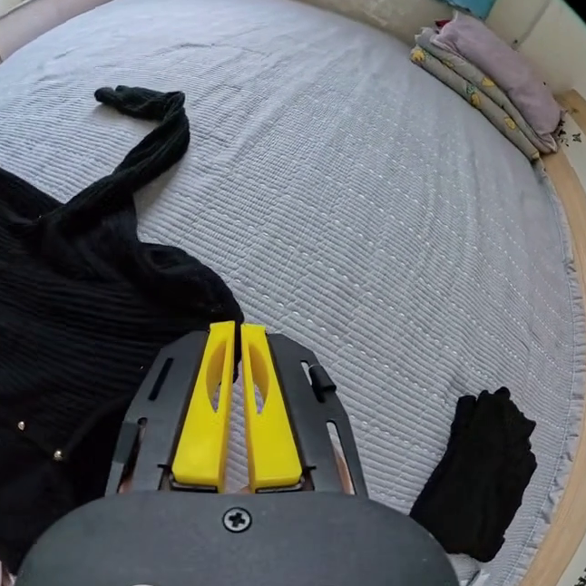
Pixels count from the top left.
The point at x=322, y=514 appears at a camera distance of 0.04 metres.
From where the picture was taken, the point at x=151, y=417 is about 0.06 metres away.
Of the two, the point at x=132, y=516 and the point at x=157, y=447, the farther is the point at x=157, y=447.
